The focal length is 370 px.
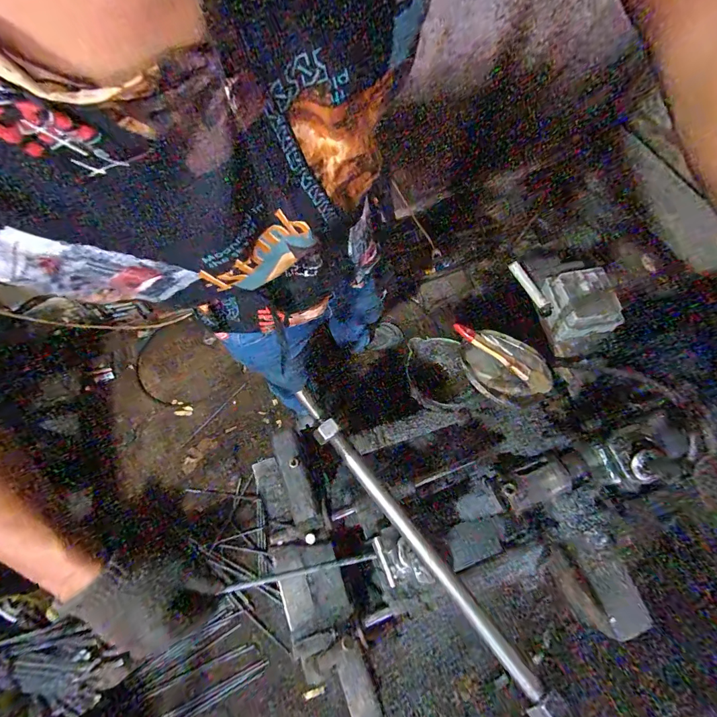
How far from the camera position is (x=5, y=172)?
188 millimetres

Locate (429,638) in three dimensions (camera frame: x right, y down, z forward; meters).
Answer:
(0.090, 0.358, 0.476)

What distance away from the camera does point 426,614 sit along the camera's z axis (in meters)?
0.489

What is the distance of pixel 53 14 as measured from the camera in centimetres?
14.7

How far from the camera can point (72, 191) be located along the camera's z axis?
0.210m

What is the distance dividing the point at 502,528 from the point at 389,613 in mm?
230

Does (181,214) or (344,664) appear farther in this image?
(344,664)

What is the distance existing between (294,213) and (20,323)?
222mm

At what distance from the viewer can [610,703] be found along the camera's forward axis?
0.475 meters

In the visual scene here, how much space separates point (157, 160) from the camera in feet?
0.698

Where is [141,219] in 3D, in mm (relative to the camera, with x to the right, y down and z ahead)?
(-142, -91, 244)

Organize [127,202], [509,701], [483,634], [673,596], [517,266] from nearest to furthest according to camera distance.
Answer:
[127,202] < [483,634] < [509,701] < [673,596] < [517,266]

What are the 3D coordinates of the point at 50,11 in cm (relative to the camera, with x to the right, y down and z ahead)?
(-12.1, -13.6, 14.6)

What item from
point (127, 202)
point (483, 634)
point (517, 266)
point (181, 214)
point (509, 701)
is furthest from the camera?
point (517, 266)

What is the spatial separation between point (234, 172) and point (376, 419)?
1.637ft

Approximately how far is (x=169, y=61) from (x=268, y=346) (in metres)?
0.425

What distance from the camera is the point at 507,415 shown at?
0.606 m

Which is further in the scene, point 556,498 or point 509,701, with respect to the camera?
point 556,498

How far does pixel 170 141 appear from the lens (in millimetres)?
206

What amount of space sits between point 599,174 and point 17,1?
422 millimetres

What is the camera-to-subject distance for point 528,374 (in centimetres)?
59.9

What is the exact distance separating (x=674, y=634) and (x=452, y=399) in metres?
0.401

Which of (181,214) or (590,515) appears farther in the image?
(590,515)
